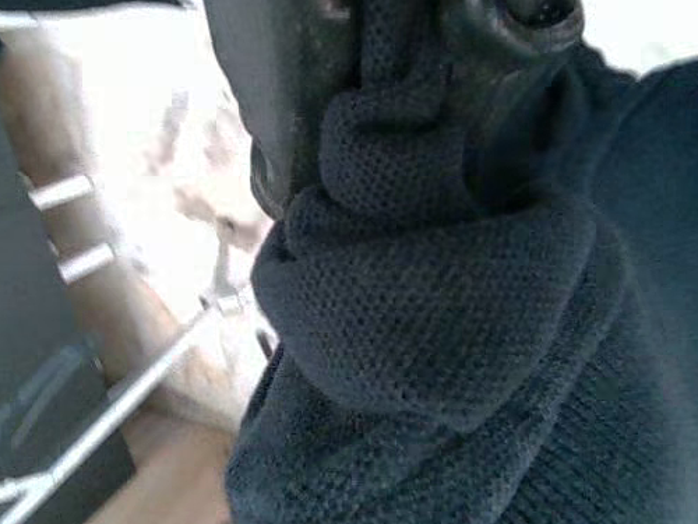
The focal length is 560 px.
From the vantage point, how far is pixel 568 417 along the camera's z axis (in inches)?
2.59

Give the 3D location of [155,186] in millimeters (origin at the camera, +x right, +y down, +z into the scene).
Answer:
(-421, -165, 1201)

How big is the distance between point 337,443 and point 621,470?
1.35 inches

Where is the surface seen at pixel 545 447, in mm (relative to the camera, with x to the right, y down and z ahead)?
(23, 21, 64)

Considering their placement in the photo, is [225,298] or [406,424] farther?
[225,298]

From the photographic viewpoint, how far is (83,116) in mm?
1215

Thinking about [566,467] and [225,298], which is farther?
[225,298]

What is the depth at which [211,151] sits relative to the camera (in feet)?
3.599

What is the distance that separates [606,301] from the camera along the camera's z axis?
6.8 centimetres

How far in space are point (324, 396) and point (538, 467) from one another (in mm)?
26

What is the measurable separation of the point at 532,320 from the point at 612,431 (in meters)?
0.020

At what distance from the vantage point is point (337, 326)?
0.198 feet

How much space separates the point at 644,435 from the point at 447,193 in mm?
40

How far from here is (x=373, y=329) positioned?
0.058 meters

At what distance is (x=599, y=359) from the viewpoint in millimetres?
70

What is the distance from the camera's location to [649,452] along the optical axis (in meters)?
0.068

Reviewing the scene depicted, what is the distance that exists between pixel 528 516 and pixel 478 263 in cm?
2.9

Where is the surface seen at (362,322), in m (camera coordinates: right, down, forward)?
(0.001, 0.006, 0.059)

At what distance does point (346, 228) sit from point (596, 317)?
33 mm

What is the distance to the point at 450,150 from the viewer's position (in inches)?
2.36

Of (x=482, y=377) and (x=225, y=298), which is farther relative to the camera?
(x=225, y=298)
